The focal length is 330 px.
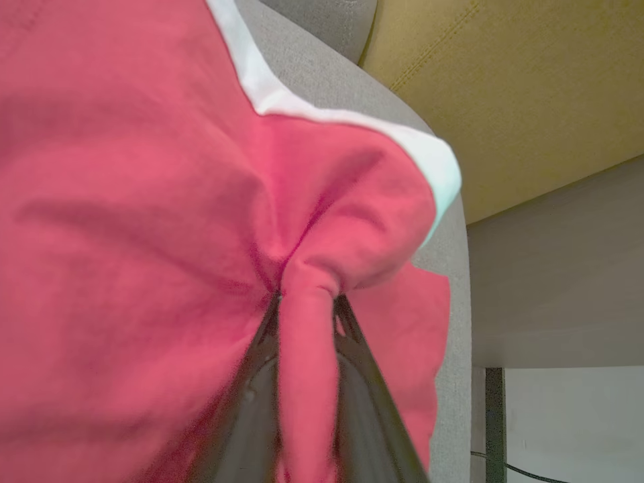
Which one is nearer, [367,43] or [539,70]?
[539,70]

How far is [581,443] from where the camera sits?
58.3cm

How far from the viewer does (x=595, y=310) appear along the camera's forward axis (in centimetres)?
40.0

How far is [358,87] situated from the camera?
0.294 metres

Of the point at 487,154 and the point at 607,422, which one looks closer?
the point at 487,154

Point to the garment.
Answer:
[76, 235]

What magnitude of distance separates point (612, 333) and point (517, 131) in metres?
0.284

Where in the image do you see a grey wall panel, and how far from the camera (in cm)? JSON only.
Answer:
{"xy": [598, 267], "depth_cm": 41.1}

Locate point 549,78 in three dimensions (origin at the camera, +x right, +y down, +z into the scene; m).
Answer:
(0.217, -0.155, 0.332)

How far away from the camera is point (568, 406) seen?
2.026 ft

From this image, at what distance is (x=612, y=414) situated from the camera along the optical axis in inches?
21.86

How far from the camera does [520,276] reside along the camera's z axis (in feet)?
1.608

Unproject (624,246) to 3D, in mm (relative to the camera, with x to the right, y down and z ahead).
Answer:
(352, 6, 394)

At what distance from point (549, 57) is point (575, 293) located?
0.923ft

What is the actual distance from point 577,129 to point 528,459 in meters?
0.638

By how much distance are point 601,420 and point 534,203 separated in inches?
16.59

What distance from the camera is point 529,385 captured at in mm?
690

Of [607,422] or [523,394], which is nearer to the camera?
[607,422]

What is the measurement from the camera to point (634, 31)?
282 millimetres
